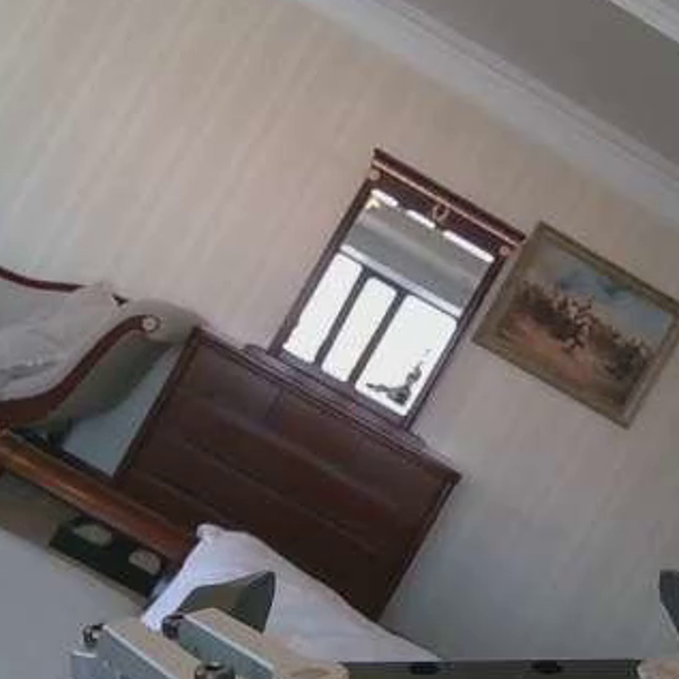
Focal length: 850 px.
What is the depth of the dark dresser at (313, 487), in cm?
321.7
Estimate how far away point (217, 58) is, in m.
3.60
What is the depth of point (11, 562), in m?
1.52
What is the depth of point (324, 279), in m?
3.63
